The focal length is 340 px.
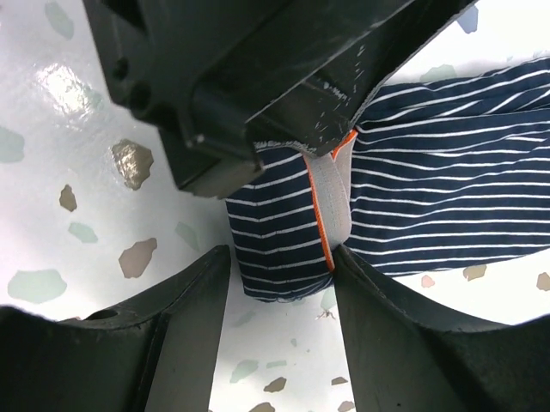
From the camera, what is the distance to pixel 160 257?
14.7 cm

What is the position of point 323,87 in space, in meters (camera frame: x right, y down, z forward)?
(0.011, -0.033, 0.090)

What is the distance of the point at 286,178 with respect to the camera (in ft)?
0.412

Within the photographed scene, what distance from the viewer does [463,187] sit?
0.519ft

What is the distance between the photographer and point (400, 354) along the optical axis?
0.064 meters

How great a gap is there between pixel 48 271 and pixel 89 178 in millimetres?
43

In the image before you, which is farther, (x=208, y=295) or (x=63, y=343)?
(x=208, y=295)

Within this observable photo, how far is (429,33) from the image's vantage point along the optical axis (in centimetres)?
7.8

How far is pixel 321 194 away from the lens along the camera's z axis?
0.438 feet

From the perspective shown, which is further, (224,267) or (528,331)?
(224,267)

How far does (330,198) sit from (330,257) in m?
0.023

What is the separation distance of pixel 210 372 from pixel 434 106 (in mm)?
135

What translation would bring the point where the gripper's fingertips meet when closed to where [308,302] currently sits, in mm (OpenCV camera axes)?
(15, 28, 21)

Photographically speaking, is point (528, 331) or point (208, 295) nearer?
point (528, 331)

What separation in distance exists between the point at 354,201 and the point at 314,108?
0.061 meters

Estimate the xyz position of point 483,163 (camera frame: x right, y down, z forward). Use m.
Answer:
(0.093, -0.022, 0.155)

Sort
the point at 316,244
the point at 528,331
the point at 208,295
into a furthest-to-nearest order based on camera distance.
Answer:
the point at 316,244 > the point at 208,295 > the point at 528,331

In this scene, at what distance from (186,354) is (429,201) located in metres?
0.123

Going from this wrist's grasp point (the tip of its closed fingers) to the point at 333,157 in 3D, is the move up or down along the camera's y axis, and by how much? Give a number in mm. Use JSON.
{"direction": "up", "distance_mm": 40}

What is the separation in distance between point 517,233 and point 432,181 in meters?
0.061

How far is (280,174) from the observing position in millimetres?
125

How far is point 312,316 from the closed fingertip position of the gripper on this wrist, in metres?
0.047

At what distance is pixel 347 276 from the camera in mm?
113

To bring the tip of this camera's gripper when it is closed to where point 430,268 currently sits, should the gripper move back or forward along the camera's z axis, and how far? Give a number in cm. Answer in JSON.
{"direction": "forward", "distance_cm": 2.1}

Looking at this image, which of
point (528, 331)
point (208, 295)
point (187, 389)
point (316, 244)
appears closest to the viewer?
point (528, 331)

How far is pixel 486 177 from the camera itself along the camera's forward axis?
0.161 meters

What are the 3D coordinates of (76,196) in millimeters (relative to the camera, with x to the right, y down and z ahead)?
(-81, -6, 132)
